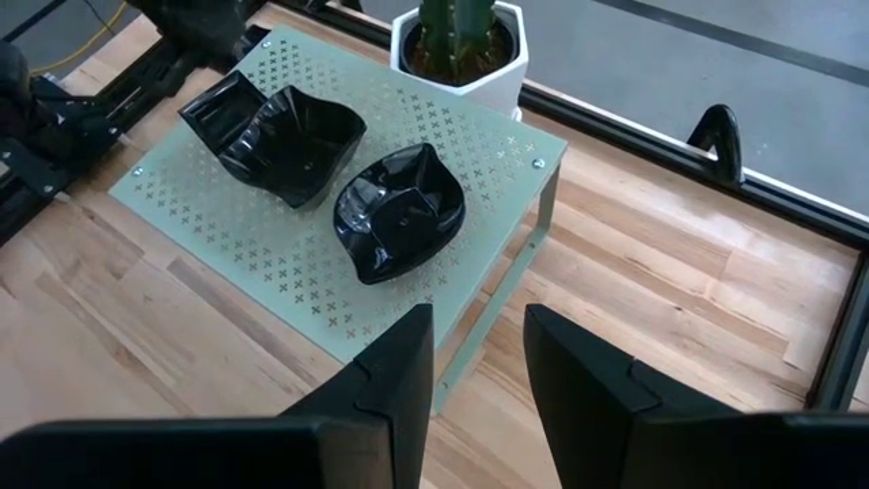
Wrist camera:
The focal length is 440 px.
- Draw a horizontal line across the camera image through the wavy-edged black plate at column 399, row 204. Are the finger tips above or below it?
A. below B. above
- A
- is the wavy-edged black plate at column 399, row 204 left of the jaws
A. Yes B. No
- A
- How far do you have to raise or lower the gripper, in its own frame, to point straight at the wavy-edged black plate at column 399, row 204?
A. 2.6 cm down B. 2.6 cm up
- A
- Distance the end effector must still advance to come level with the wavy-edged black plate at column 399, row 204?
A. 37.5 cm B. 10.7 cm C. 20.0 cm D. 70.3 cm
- C
